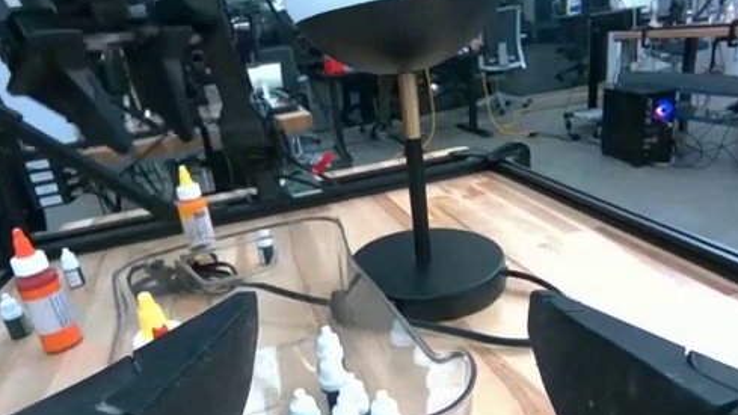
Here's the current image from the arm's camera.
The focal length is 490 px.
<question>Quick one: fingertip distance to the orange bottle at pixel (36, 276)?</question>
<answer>0.446m</answer>
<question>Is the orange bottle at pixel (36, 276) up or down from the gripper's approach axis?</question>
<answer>down</answer>
